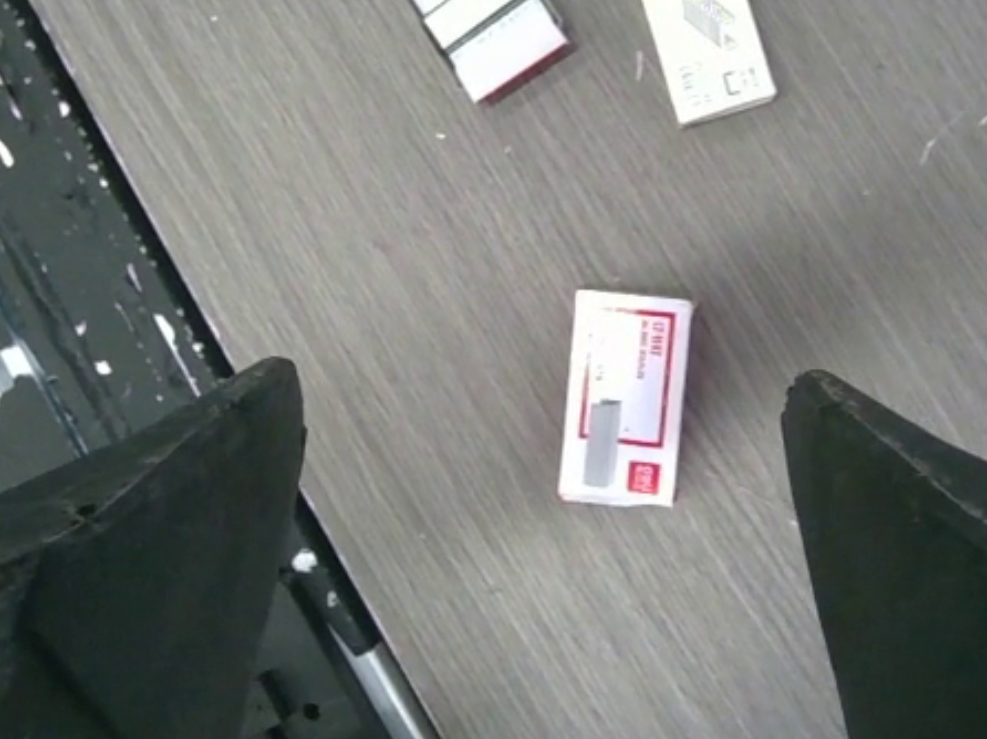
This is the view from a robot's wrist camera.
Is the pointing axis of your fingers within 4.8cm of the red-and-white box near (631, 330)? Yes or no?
no
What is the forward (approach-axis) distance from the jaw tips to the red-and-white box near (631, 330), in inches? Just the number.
3.8
